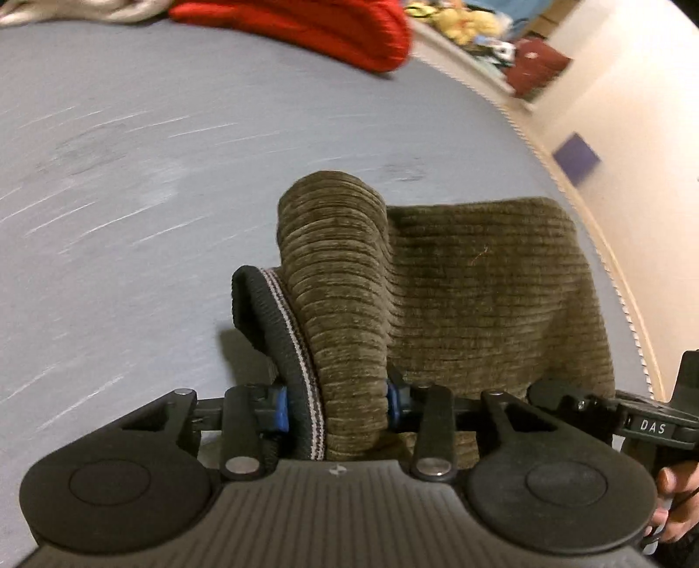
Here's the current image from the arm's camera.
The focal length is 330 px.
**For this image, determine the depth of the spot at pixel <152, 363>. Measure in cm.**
I'd say 19.7 cm.

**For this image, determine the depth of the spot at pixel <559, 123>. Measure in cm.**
I'd say 129.3 cm.

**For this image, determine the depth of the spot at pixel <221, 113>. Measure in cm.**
I'd say 34.6 cm.

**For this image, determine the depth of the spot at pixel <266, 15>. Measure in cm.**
I'd say 48.9 cm.

